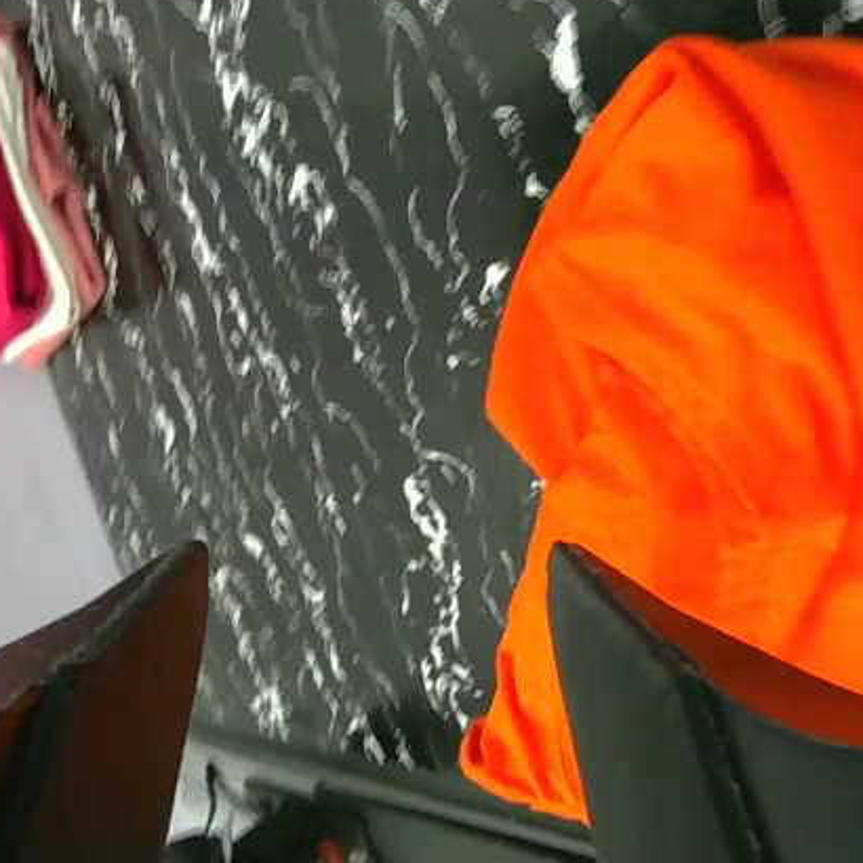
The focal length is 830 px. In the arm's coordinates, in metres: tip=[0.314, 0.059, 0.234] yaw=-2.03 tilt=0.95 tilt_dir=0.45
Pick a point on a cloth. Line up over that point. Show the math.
Cloth: at (771, 369)
Going straight down, the gripper lands at: (804, 376)
Offset right in the image ≈ -0.011 m
Offset up in the image ≈ 0.000 m
Image right, in the arm's axes = (cos(yaw), sin(yaw)) = (cos(-2.03), sin(-2.03)) = (-0.443, -0.896)
Image up, in the arm's axes = (-sin(yaw), cos(yaw)) = (0.896, -0.443)
Move = offset right × image right + offset up × image up = -0.011 × (-0.443, -0.896) + 0.000 × (0.896, -0.443) = (0.005, 0.010) m
Goal = tip + move = (0.314, 0.059) + (0.005, 0.010) = (0.319, 0.069) m
Distance to move = √(0.005² + 0.010²) = 0.011 m
Lined up already (within 0.02 m)? 0.011 < 0.02, so yes
